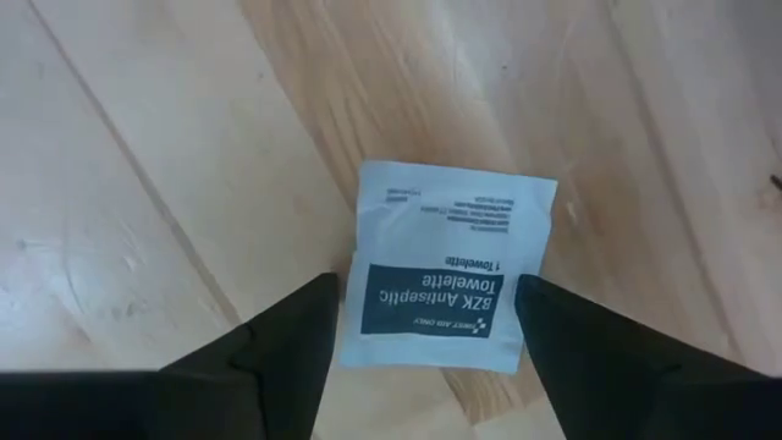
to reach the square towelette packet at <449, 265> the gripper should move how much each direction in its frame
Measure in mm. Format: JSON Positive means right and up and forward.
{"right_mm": 5, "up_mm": 9, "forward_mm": -4}

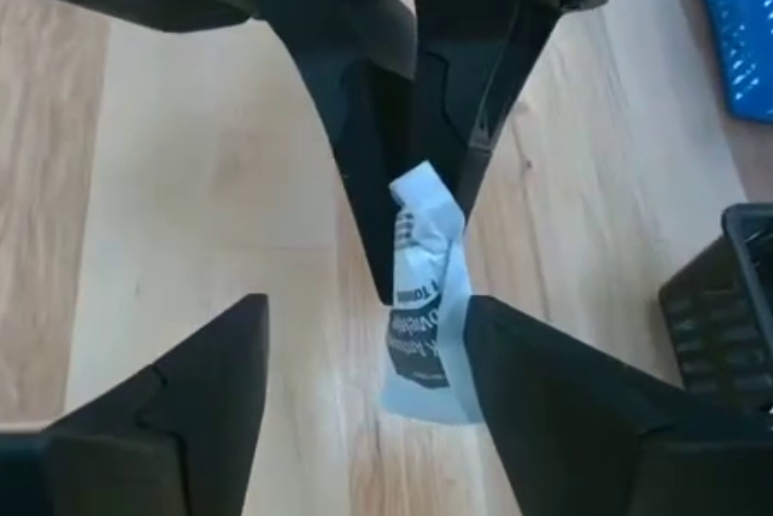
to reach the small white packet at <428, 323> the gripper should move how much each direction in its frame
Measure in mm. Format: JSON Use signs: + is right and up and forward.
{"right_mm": 12, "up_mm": -4, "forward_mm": 2}

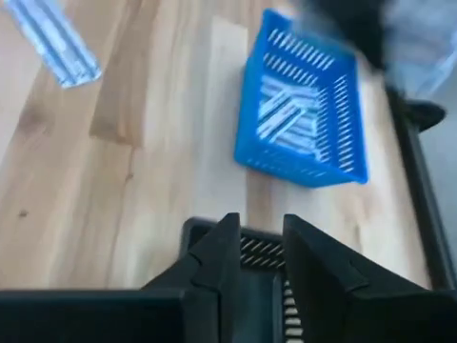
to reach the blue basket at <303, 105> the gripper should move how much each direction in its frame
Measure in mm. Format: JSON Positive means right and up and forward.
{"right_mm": 65, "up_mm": 5, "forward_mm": 244}

